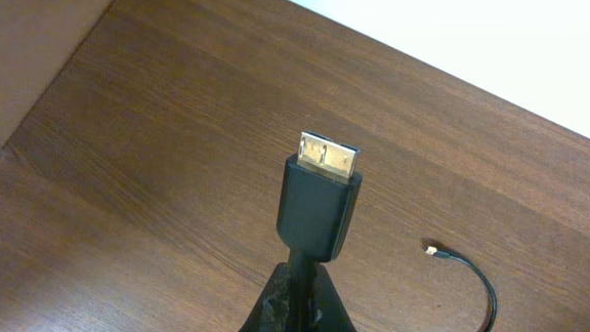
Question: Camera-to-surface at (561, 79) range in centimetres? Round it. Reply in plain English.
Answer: About 43 cm.

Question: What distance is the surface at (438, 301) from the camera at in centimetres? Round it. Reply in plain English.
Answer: 44 cm from the camera.

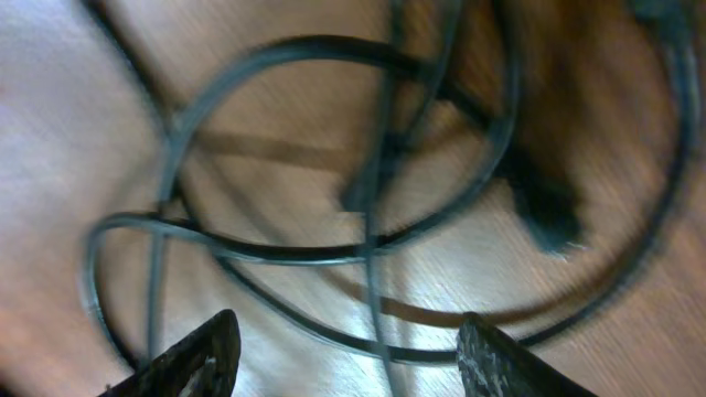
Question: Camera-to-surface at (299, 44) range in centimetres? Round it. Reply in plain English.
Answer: About 11 cm.

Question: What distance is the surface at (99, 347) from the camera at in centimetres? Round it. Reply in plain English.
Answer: 18 cm from the camera.

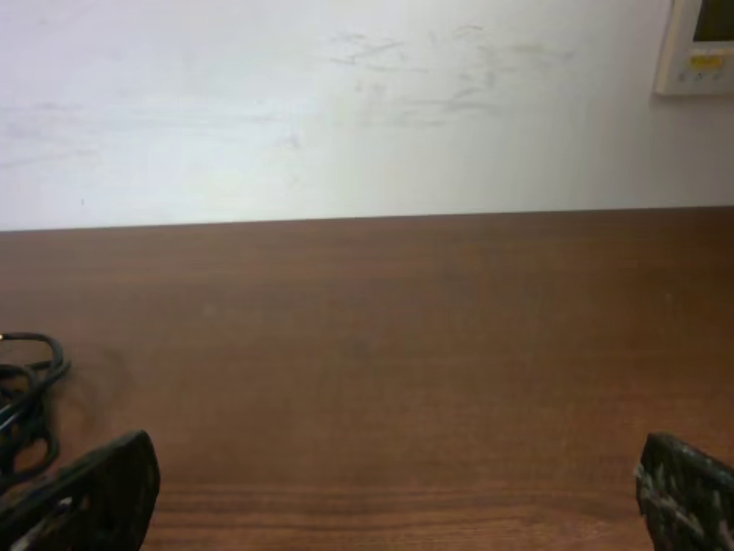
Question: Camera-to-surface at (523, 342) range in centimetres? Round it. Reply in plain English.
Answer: About 39 cm.

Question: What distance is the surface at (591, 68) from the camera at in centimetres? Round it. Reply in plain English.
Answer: 54 cm from the camera.

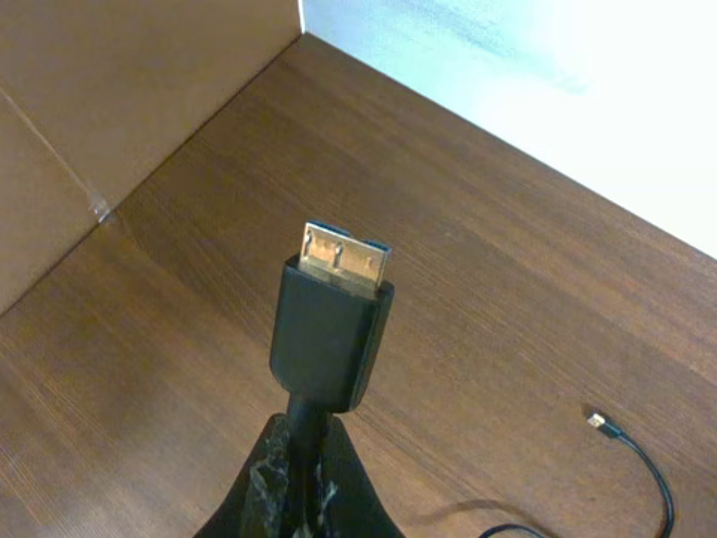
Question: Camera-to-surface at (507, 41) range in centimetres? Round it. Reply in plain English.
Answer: About 57 cm.

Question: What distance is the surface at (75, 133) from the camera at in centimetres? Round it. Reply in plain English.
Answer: 50 cm from the camera.

